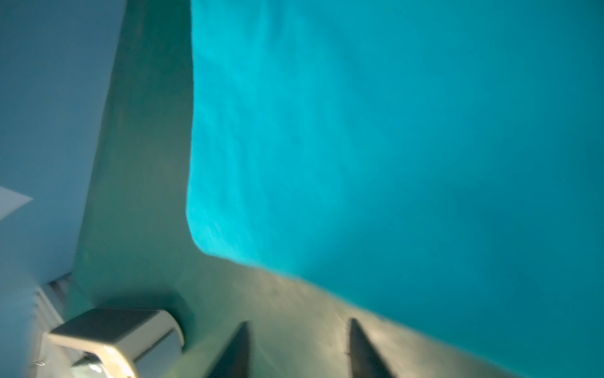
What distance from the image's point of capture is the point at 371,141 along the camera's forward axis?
99 mm

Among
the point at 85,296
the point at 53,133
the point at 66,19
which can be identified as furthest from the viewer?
the point at 85,296

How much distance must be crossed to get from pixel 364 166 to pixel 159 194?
0.519 ft

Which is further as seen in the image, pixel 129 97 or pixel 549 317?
pixel 129 97

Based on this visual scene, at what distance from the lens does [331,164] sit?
0.106 m

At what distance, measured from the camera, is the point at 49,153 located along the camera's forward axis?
0.581ft

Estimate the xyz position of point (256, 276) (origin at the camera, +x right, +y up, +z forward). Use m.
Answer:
(-0.030, -0.050, 0.143)

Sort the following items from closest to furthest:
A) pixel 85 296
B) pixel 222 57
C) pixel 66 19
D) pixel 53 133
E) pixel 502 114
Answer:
pixel 502 114 < pixel 222 57 < pixel 66 19 < pixel 53 133 < pixel 85 296

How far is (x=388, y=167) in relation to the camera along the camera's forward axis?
9.8 cm

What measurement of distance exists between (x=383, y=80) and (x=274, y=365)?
7.03 inches

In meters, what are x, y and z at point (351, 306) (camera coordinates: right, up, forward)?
(0.029, -0.058, 0.119)

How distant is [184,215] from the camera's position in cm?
16.1

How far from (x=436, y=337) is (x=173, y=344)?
0.641ft

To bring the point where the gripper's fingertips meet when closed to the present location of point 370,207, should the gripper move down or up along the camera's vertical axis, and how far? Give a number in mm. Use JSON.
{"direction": "up", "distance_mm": 46}

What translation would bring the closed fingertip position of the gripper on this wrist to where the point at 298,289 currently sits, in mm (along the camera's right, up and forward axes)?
(0, -3, 37)

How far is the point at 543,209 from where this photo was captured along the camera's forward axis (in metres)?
0.080

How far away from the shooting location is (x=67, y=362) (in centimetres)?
31.1

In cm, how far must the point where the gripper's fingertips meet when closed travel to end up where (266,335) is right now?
7.1

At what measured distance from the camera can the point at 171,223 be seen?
169 millimetres

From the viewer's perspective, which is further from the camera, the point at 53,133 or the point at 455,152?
the point at 53,133

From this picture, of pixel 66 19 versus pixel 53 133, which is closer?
pixel 66 19

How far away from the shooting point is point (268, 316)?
0.144 metres

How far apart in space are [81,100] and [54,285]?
0.273 metres

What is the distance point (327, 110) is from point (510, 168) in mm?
77

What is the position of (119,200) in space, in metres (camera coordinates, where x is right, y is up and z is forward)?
(-0.165, -0.004, 0.192)

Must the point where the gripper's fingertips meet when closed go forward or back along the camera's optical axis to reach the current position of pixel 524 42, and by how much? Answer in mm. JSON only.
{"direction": "back", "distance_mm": 18}
